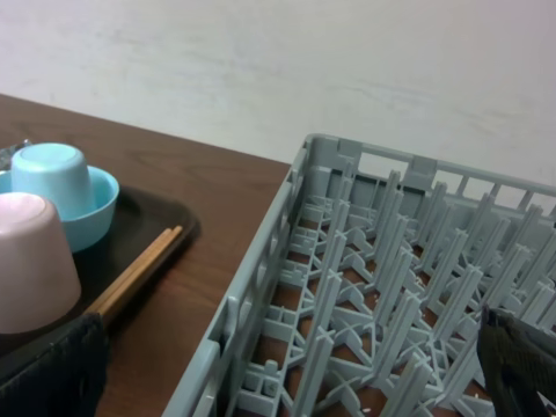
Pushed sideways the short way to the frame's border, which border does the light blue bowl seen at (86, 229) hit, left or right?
Left.

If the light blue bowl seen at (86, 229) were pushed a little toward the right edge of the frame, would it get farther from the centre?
No.

